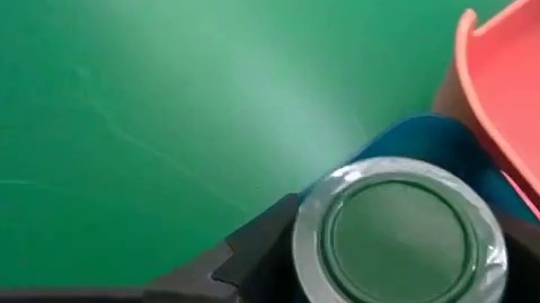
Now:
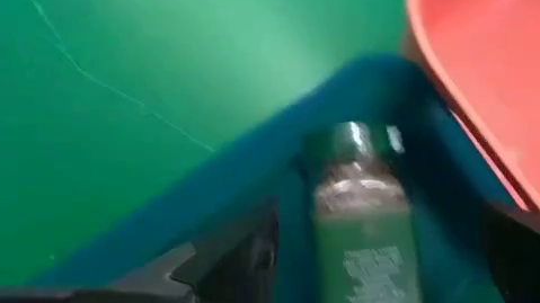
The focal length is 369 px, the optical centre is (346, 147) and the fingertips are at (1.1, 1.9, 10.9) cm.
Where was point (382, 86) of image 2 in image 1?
[428, 143]
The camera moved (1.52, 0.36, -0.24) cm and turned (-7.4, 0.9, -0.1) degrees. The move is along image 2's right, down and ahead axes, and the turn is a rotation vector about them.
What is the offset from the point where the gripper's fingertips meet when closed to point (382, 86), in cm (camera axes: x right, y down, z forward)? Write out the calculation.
Same point in image 1: (428, 143)
Lens distortion: small
Without the rotation = (428, 143) rotated by (7.4, -0.9, 0.1) degrees = (423, 95)
Parallax in x = 423 − 382 = 41 px
Pixels from centre = 423 − 346 = 77 px
Depth = (focal length × move right − pixels from centre × move ahead) / parallax = (369 × 1.52 − 77 × (-0.24)) / 41 = (560.88 − (-18.48)) / 41 = 579.36 / 41 = 14.1 cm
Right of the camera = (x − centre x) × depth / focal length = (382 − 346) × 14.1 / 369 = 1.4 cm
Down from the camera = (y − centre y) × depth / focal length = (86 − 147) × 14.1 / 369 = -2.3 cm
Offset = (right, down, depth) − fingertips = (1.4, -2.3, 14.1) − (1.1, 1.9, 10.9) = (0.3, -4.2, 3.2) cm
Between the fingers? no
